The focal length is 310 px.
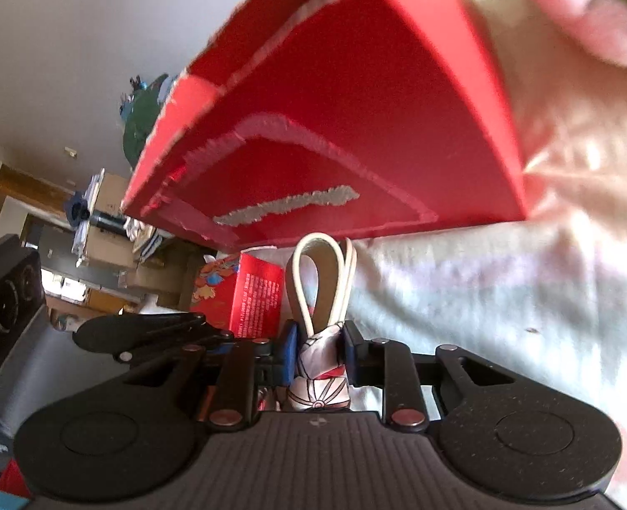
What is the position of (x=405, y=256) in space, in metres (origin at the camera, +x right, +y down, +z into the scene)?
(0.053, 0.001, 0.174)

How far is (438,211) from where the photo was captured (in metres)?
0.140

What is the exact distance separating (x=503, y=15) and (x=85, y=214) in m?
1.315

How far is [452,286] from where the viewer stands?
0.148 metres

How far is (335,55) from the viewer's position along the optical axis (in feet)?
0.220

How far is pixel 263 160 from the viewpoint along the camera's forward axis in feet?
0.412

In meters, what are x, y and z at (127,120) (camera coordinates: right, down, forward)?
(-0.504, -0.358, 0.673)

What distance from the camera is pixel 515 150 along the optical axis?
12.2 centimetres

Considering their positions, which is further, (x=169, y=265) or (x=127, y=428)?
(x=169, y=265)

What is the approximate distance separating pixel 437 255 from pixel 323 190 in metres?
0.071

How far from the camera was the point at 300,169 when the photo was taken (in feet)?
0.420

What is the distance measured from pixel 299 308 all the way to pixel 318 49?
100mm

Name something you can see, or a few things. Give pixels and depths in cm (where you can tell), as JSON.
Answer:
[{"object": "patterned red-and-white scarf", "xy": [320, 381]}, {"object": "folded beige leather strap", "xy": [324, 280], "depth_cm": 14.4}]

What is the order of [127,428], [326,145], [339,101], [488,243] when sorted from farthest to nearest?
1. [488,243]
2. [326,145]
3. [339,101]
4. [127,428]

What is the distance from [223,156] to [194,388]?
9.5cm

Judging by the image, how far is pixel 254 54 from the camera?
0.271 meters

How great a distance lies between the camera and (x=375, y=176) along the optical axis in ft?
0.401

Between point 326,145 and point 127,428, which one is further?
point 326,145
